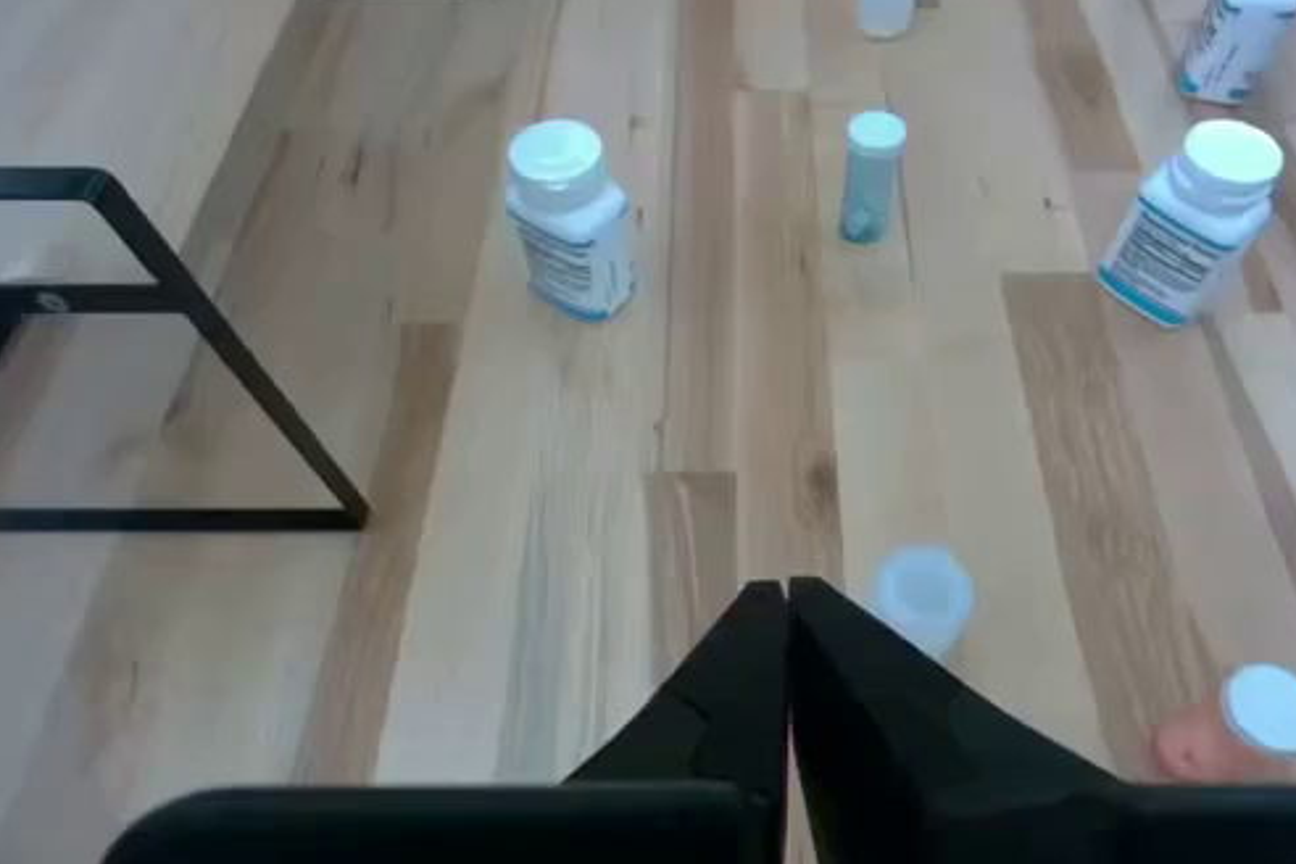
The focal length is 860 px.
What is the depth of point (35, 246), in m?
0.239
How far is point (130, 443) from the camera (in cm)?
37.9
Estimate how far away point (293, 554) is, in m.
0.351
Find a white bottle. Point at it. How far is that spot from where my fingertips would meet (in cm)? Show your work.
Where the fingertips would meet: pixel (783, 619), depth: about 11.0 cm
White bottle: pixel (1197, 219), depth: about 35.5 cm
Forward = object depth - fingertip depth = 35.5 - 11.0 = 24.5 cm
Right of the fingertips: about 19.7 cm
Down from the fingertips: about -12.4 cm
Distance = sqrt(forward^2 + right^2 + down^2) = sqrt(24.5^2 + 19.7^2 + (-12.4)^2) = 33.8 cm
